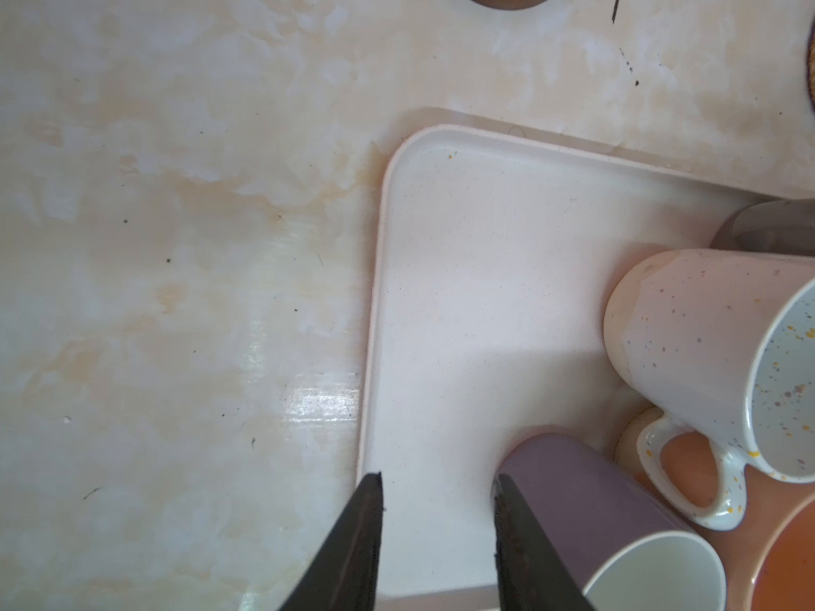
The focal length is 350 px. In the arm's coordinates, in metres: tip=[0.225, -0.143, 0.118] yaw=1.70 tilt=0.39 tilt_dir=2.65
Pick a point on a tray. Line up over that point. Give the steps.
Tray: pixel (460, 307)
Where the gripper would land: (388, 354)
Gap right in the image ≈ 0.041 m
Gap up in the image ≈ 0.023 m
Image right, in the arm's axes = (cos(yaw), sin(yaw)) = (cos(1.70), sin(1.70)) = (-0.129, 0.992)
Image up, in the arm's axes = (-sin(yaw), cos(yaw)) = (-0.992, -0.129)
Move = gap right × image right + gap up × image up = 0.041 × (-0.129, 0.992) + 0.023 × (-0.992, -0.129) = (-0.028, 0.038) m
Target = tip + move = (0.225, -0.143) + (-0.028, 0.038) = (0.197, -0.105) m
Length of the move = √((-0.028)² + 0.038²) = 0.047 m
Lined up before the move (within 0.02 m)? 0.047 ≥ 0.02, so no
